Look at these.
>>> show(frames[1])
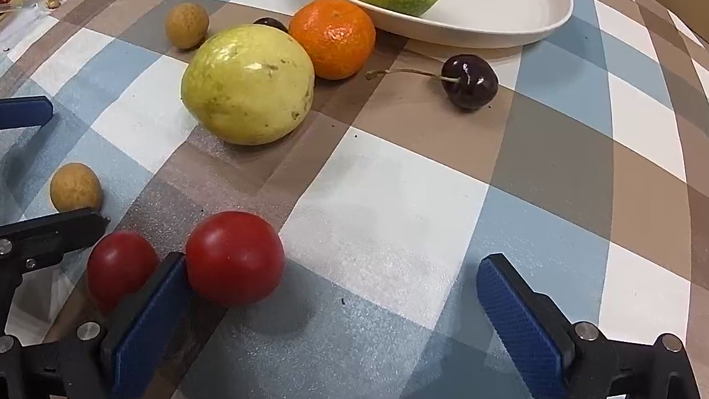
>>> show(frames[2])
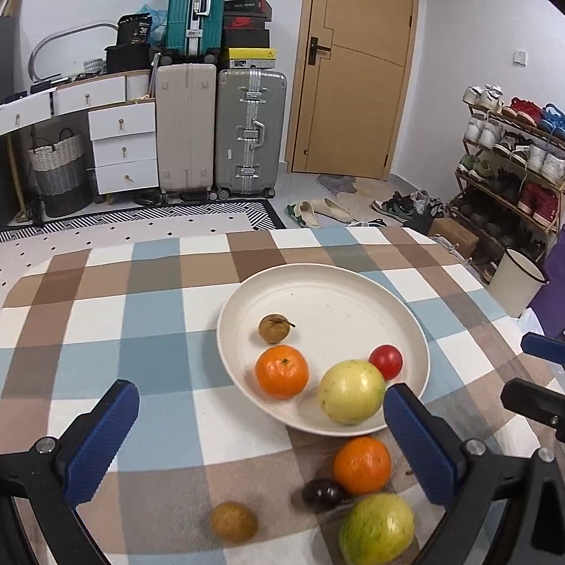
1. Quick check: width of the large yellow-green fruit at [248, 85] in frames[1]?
approx. 5.3 cm
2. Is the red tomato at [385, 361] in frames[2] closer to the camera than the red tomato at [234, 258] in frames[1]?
no
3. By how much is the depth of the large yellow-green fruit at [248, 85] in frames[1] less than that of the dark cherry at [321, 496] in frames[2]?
5.2 cm
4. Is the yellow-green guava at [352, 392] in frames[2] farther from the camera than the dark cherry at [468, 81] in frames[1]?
yes
